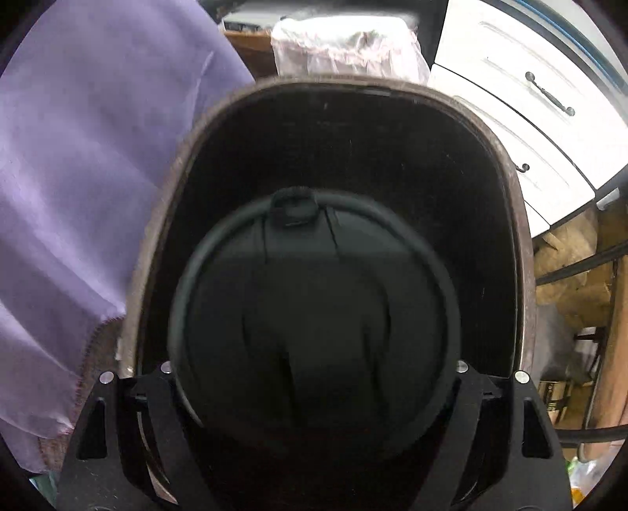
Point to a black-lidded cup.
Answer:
(314, 315)

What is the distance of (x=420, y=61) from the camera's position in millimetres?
303

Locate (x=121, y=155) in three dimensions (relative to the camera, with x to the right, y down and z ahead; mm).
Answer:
(-127, -64, 110)

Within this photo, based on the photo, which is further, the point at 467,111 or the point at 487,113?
the point at 487,113

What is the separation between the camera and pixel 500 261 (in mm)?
106

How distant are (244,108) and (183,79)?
0.286 feet

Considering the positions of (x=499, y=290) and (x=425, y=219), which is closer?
(x=499, y=290)

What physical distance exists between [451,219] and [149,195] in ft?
0.71

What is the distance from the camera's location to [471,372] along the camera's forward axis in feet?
0.23

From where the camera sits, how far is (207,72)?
16.0 centimetres

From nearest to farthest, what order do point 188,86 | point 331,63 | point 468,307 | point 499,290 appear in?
point 499,290 < point 468,307 < point 188,86 < point 331,63

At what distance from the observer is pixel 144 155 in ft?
0.47

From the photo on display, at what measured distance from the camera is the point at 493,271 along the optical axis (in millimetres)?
113

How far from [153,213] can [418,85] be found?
0.606 feet

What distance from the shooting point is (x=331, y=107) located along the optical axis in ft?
0.48

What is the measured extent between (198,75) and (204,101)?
3.0 centimetres

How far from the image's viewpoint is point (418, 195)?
0.20 m

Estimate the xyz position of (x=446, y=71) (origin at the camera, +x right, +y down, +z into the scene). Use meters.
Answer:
(0.241, -0.332, 0.294)
